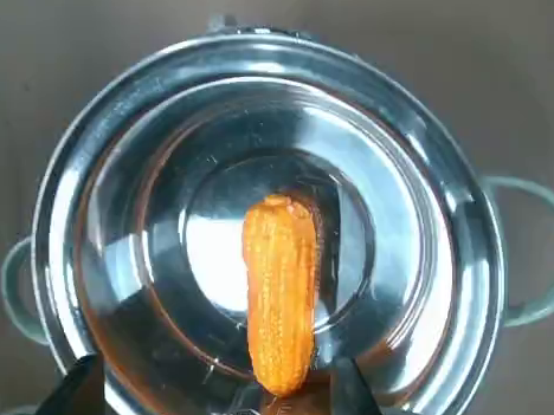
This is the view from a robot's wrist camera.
Do the fingers need to come up or go down in the wrist cam's view to aim at the round stainless-steel pot located at x=55, y=231?
Up
left or right to line up w/ the orange-yellow corn cob located at x=282, y=293?
Right
Does the round stainless-steel pot located at x=55, y=231 appear on the right-hand side relative to the gripper?
No
how far forward must the claw go to be level with the orange-yellow corn cob located at x=282, y=293
Report lengths in cm.
11.8 centimetres
